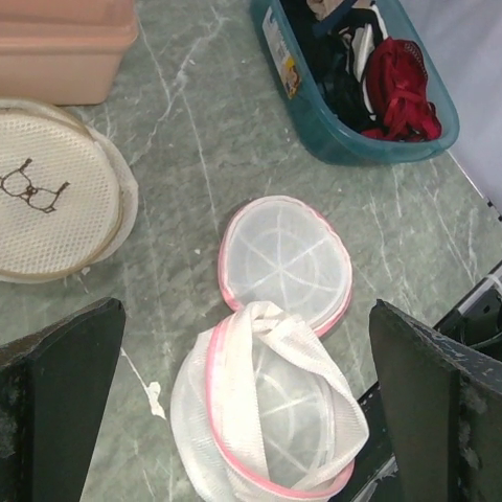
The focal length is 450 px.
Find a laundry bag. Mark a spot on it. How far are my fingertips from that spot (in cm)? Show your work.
Where the fingertips would meet: pixel (244, 307), depth ≈ 14.9 cm
Laundry bag: pixel (235, 396), depth ≈ 36.4 cm
Ahead = object depth - fingertip depth = 36.4 - 14.9 = 21.5 cm
Right of the fingertips ≈ -1.6 cm
Down from the fingertips ≈ 9.8 cm
Straight-line distance = √(ahead² + right² + down²) = √(21.5² + (-1.6)² + 9.8²) = 23.7 cm
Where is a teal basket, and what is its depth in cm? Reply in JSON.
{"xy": [334, 141], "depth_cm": 54.9}
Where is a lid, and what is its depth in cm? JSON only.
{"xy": [284, 260], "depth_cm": 50.7}
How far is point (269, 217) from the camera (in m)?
0.499
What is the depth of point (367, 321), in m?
0.526
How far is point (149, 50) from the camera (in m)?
0.554
